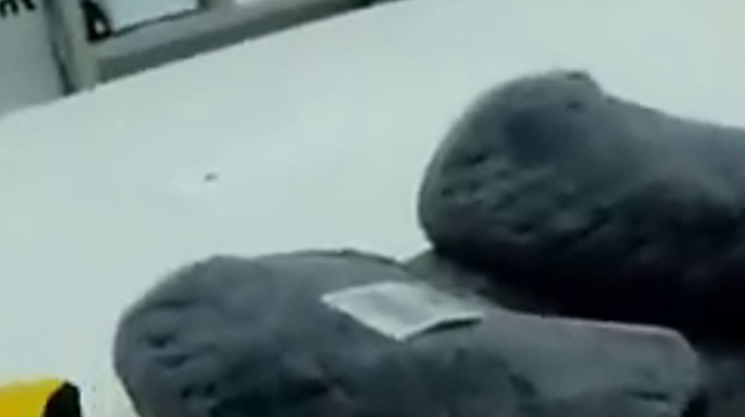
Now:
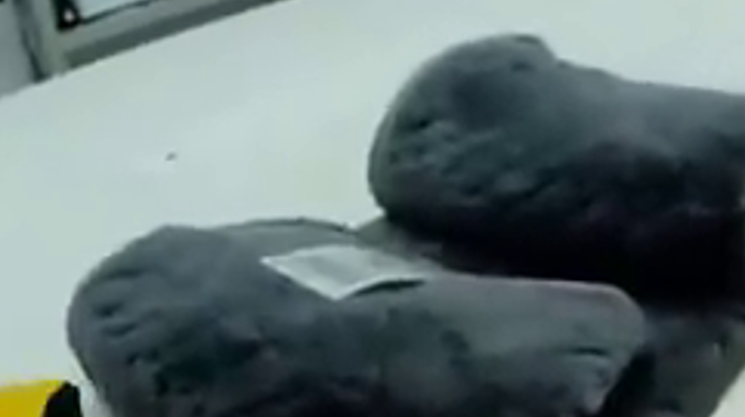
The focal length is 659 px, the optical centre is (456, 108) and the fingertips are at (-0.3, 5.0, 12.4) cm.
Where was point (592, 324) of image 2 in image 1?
[655, 368]
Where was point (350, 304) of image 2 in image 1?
[415, 344]
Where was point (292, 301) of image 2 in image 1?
[354, 339]
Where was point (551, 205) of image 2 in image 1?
[605, 244]
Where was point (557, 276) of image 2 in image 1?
[614, 317]
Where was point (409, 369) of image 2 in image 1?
[479, 412]
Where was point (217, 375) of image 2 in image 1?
[276, 412]
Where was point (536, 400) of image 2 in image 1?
out of view
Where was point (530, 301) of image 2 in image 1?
[588, 342]
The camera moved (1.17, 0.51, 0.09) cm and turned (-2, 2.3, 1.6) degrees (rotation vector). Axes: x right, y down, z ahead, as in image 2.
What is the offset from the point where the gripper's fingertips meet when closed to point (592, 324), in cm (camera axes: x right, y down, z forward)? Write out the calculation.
Same point in image 1: (655, 368)
Lens distortion: too large to triangulate
Depth: about 16.0 cm
Right of the camera: about 3.5 cm
Down from the camera: about 5.6 cm
From the fingertips = (right, down, depth) - fingertips = (3.5, 5.6, 16.0) - (-0.3, 5.0, 12.4) = (3.8, 0.6, 3.6) cm
If I closed now, would that point be between the fingertips? no
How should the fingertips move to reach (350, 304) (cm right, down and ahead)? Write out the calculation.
Same point in image 1: (415, 344)
Lens distortion: small
With the camera's turn undone = (415, 344) rotated by (2, -2.3, -1.6) degrees = (395, 320)
Shift in x = 395 - 350 = 45 px
Pixels from centre = 395 - 456 = -61 px
Depth = (focal length * move right - pixels from centre * move ahead) / shift = (659 * 1.17 - (-61) * 0.09) / 45 = (771.03 - (-5.49)) / 45 = 776.52 / 45 = 17.3 cm
Right of the camera: about -2.9 cm
Down from the camera: about 5.3 cm
From the fingertips = (right, down, depth) - fingertips = (-2.9, 5.3, 17.3) - (-0.3, 5.0, 12.4) = (-2.6, 0.3, 4.9) cm
If I closed now, would that point be between the fingertips? no
